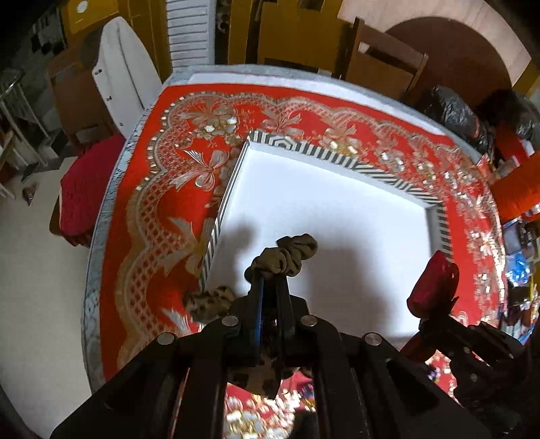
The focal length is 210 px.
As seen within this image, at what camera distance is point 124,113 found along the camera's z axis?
0.532 m

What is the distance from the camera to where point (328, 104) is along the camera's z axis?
0.351 metres

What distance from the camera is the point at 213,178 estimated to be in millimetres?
250

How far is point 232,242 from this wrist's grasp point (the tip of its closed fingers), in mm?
101

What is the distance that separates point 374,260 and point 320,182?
0.407ft

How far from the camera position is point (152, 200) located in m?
0.227

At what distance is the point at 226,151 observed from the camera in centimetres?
26.9

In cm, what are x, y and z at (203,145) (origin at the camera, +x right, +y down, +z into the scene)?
(-9.5, -11.5, 26.8)

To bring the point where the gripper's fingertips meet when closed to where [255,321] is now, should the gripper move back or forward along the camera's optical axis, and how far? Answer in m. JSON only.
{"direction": "back", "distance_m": 0.051}

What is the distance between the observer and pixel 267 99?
0.327m

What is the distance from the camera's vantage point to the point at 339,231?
247mm

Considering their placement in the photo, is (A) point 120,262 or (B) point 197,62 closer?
(A) point 120,262

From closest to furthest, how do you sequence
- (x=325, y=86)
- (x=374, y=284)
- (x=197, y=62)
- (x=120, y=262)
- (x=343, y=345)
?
(x=343, y=345) → (x=120, y=262) → (x=374, y=284) → (x=325, y=86) → (x=197, y=62)

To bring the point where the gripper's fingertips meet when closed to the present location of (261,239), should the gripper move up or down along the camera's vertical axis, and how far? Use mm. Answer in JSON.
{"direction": "up", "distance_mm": 21}

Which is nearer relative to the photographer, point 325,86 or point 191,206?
point 191,206

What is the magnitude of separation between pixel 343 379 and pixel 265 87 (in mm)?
438

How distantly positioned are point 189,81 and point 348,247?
427 millimetres

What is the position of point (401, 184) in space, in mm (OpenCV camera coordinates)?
(194, -64, 260)

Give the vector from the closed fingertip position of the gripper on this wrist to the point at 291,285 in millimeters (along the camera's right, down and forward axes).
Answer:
(23, 28, 84)

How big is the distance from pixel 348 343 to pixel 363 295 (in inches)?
7.02

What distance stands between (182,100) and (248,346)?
0.389 m

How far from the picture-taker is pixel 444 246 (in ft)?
0.776

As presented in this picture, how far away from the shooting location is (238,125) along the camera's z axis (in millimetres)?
291

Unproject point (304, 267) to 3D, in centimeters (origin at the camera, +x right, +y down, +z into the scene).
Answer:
(3.7, 4.5, 22.4)

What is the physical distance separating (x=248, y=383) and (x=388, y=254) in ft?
0.775

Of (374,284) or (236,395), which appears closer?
(236,395)

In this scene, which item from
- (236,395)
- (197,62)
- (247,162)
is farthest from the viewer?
(197,62)
